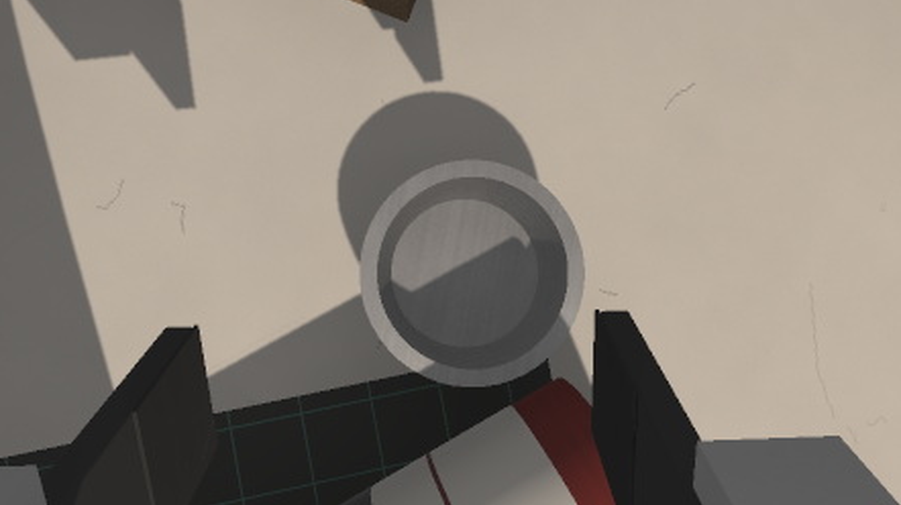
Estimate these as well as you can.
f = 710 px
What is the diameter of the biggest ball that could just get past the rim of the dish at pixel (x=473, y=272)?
2.0 inches
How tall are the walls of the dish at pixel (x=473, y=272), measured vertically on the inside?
0.8 inches
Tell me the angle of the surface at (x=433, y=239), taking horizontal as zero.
0 degrees
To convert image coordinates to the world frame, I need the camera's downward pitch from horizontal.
84 degrees
